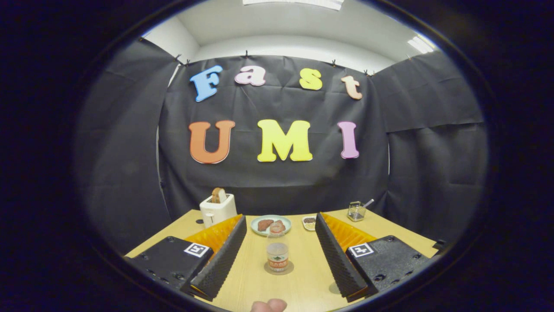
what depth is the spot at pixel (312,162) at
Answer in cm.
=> about 88.2 centimetres
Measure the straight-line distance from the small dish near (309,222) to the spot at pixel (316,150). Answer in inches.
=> about 20.1 inches
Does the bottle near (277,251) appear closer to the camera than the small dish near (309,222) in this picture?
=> yes
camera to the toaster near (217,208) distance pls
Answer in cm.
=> about 51.4 centimetres
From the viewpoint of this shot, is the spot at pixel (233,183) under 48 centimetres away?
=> no
